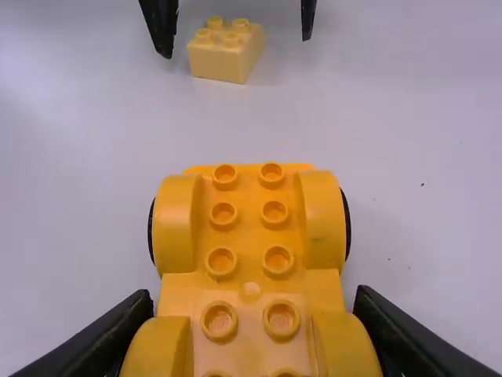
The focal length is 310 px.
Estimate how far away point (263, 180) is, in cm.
10.6
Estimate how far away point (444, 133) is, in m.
0.149
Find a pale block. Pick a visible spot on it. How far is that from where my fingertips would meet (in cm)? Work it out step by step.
Where the fingertips would meet: pixel (254, 305), depth ≈ 9.5 cm
Pale block: pixel (219, 59), depth ≈ 17.2 cm
Ahead = object depth − fingertip depth = 17.2 − 9.5 = 7.7 cm
Right of the fingertips ≈ -1.9 cm
Down from the fingertips ≈ -10.9 cm
Total distance = √(ahead² + right² + down²) = √(7.7² + (-1.9)² + (-10.9)²) = 13.5 cm
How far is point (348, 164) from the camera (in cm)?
14.0
